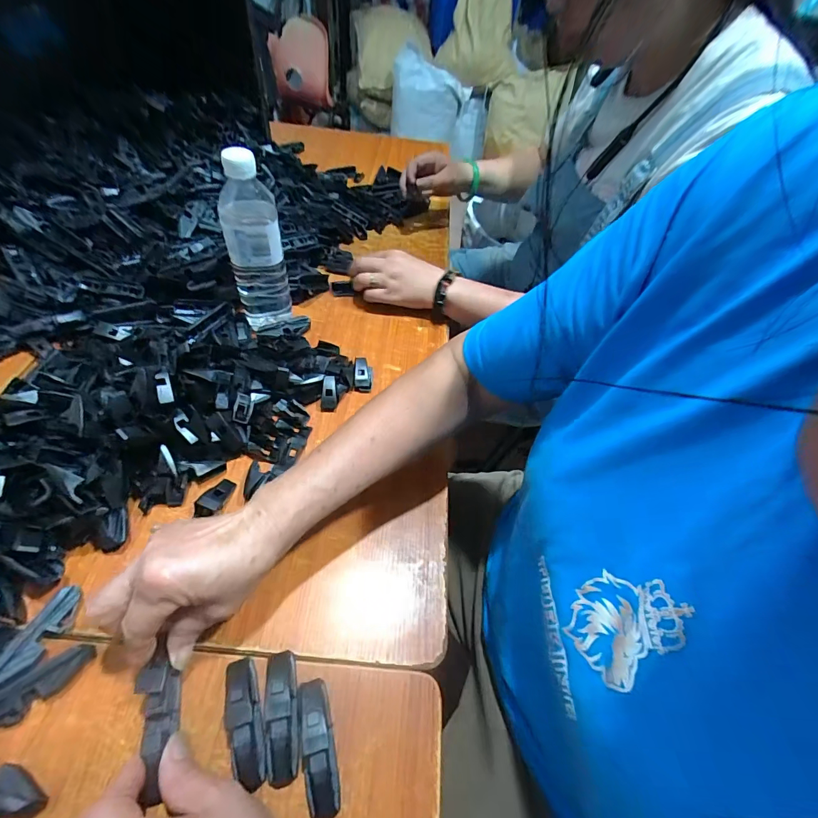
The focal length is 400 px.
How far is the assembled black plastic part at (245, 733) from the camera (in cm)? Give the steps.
Edges: (238, 659), (251, 793)
Actual size ≈ 9.4 cm
Apparent size = sqrt((251 - 238)^2 + (793 - 659)^2) = 135 px
Depth = focal length * actual size / apparent size = 400 * 9.4 / 135 = 27.9 cm
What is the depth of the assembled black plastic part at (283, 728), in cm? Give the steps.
Edges: (278, 653), (283, 787)
Actual size ≈ 9.5 cm
Apparent size = sqrt((283 - 278)^2 + (787 - 653)^2) = 134 px
Depth = focal length * actual size / apparent size = 400 * 9.5 / 134 = 28.4 cm
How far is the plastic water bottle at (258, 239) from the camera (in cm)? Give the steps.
Edges: (231, 146), (275, 325)
Actual size ≈ 22.2 cm
Apparent size = sqrt((275 - 231)^2 + (325 - 146)^2) = 184 px
Depth = focal length * actual size / apparent size = 400 * 22.2 / 184 = 48.3 cm
